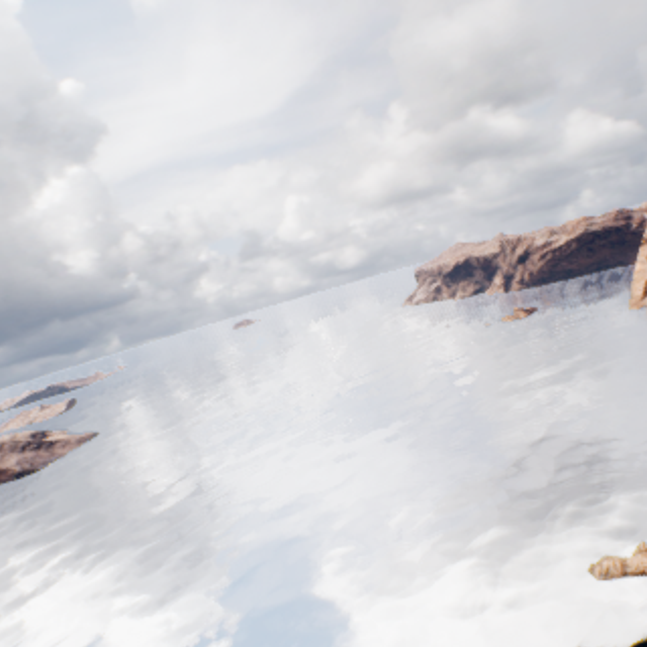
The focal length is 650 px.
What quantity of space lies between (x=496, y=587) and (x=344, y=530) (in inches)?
776

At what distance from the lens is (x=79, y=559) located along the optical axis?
74.9 m

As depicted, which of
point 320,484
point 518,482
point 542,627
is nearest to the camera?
point 542,627

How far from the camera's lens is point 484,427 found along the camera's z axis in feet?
254

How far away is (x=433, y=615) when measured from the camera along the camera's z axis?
139ft

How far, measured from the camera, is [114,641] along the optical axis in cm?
5267

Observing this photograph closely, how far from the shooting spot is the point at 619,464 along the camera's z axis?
56.5 metres

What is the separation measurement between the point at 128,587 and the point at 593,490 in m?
44.8

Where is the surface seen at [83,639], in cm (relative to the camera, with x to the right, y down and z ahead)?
(-2039, 2731, 5466)

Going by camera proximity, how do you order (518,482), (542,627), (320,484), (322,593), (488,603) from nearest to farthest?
(542,627) → (488,603) → (322,593) → (518,482) → (320,484)

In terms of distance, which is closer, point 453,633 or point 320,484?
point 453,633

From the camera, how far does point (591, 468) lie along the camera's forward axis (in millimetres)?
57454

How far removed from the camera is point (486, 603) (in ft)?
138

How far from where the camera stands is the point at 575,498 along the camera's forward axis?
173 ft

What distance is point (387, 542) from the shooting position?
5519cm

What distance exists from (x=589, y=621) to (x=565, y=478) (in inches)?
842

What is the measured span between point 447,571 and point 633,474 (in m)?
19.4

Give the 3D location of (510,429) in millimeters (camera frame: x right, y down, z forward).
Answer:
(22153, 12633, 74095)

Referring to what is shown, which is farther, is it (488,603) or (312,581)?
(312,581)

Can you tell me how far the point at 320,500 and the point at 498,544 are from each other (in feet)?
83.2

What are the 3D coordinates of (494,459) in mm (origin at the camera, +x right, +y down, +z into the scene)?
(18183, 14530, 66362)

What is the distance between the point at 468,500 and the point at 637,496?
14935mm
